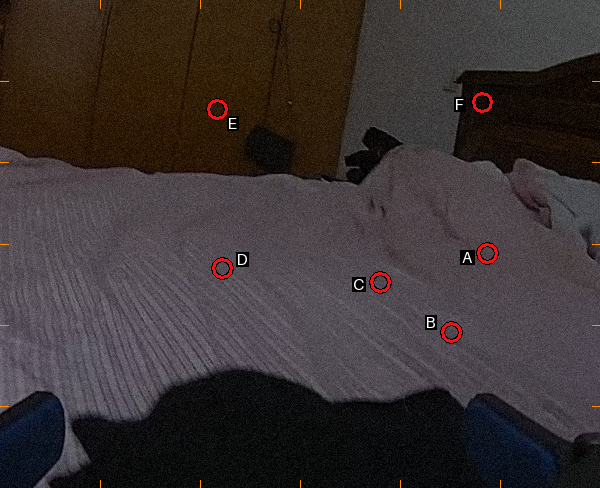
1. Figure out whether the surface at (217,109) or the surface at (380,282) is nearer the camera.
the surface at (380,282)
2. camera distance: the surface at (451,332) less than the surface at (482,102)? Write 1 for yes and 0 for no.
1
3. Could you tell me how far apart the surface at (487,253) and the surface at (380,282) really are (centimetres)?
roughly 38.6 cm
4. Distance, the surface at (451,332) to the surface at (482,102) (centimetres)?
roughly 172.1 cm
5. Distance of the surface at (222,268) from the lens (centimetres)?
roughly 83.0 cm
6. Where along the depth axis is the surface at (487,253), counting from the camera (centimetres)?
roughly 119.6 cm
